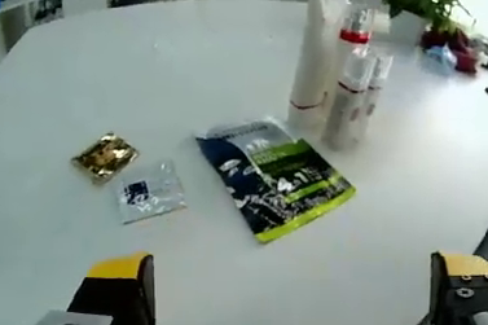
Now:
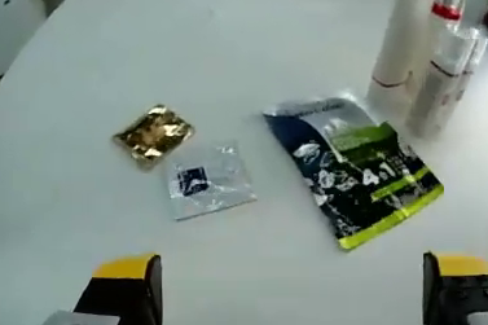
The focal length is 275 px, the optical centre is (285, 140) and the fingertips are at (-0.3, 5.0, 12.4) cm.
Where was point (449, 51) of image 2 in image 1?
[353, 70]
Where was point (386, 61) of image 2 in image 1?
[300, 86]
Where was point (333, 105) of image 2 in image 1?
[257, 128]
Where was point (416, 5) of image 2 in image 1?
[323, 34]
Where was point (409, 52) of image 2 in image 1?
[321, 76]
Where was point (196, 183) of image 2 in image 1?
[139, 195]
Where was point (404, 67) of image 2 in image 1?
[318, 90]
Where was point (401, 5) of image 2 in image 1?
[310, 35]
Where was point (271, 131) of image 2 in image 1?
[201, 151]
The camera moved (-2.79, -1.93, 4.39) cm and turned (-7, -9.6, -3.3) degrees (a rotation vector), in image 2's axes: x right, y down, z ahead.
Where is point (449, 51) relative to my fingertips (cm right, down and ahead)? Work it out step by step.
In image 1: (353, 70)
Lens distortion: too large to triangulate
Estimated depth ≈ 20.3 cm
Right of the camera ≈ 14.7 cm
Down from the camera ≈ -7.9 cm
From the fingertips = (right, down, depth) - fingertips = (14.7, -7.9, 20.3) - (-0.3, 5.0, 12.4) = (15.0, -12.9, 7.9) cm
Between the fingers? no
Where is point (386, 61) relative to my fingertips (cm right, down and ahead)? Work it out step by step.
In image 1: (300, 86)
Lens distortion: too large to triangulate
Estimated depth ≈ 25.6 cm
Right of the camera ≈ 10.2 cm
Down from the camera ≈ -7.9 cm
From the fingertips = (right, down, depth) - fingertips = (10.2, -7.9, 25.6) - (-0.3, 5.0, 12.4) = (10.5, -12.9, 13.2) cm
Between the fingers? no
